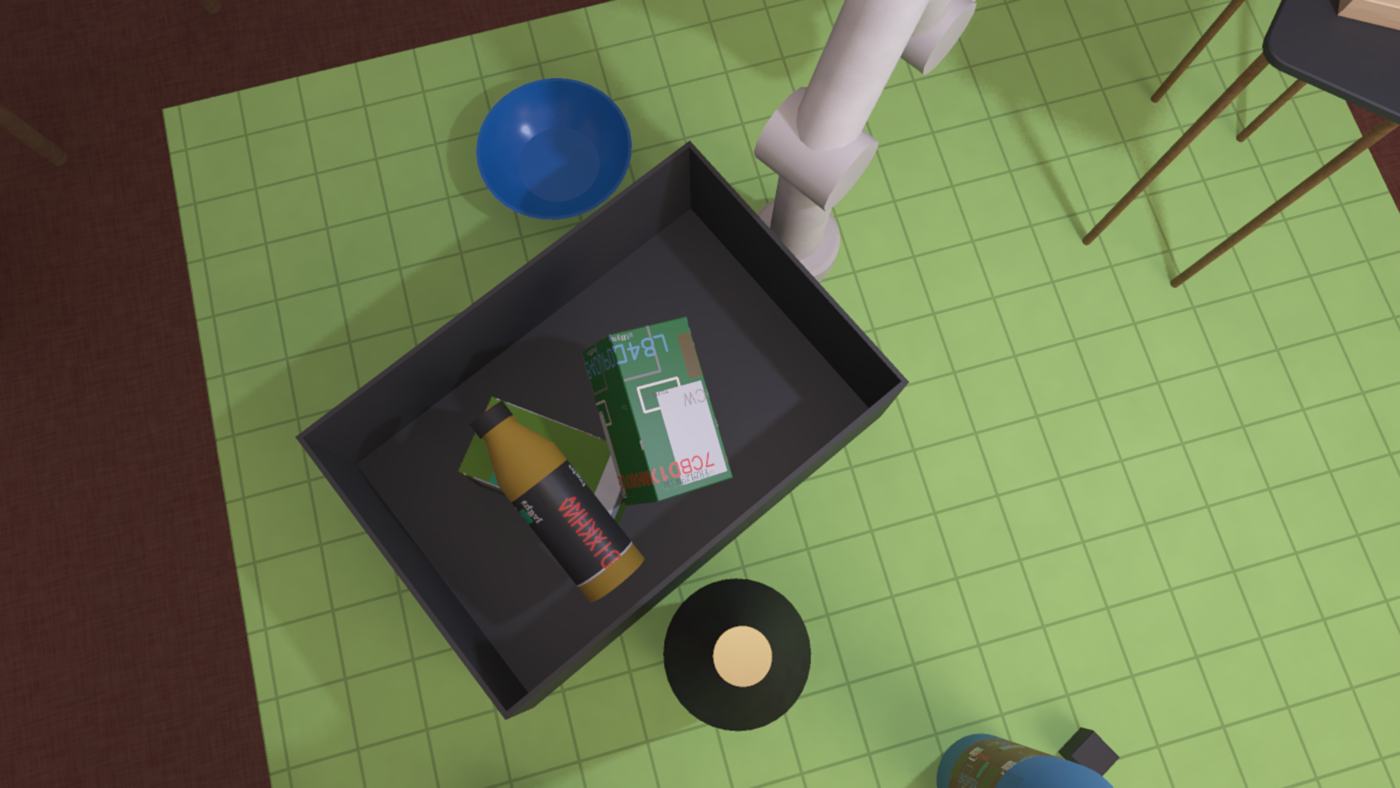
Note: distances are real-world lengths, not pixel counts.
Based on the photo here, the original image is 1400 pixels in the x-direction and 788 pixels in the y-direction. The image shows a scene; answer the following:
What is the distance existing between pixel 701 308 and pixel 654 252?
6.8cm

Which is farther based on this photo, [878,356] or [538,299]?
[538,299]

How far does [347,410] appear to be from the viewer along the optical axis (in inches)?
29.26

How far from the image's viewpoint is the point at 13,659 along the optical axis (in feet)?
4.936

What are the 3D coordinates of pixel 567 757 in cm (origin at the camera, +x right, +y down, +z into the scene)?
(-10.6, 29.2, 78.7)

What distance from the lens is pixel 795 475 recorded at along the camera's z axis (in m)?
0.721

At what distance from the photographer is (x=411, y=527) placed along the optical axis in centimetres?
82.8

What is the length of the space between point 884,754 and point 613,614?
246 millimetres

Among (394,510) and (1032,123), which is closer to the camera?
(394,510)

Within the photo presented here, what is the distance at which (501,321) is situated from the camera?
2.651ft

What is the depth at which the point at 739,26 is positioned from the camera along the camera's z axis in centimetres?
94.6

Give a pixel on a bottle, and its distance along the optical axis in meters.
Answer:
(737,654), 0.506 meters

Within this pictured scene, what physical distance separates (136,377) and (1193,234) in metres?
1.557

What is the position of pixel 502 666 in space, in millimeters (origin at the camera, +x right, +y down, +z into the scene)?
(-157, 217, 779)

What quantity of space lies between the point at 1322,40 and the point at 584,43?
614 millimetres

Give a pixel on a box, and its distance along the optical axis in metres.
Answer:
(656,412), 0.703 metres

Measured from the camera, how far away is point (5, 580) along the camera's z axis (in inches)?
60.35

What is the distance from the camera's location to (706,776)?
2.572 feet

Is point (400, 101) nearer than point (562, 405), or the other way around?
point (562, 405)
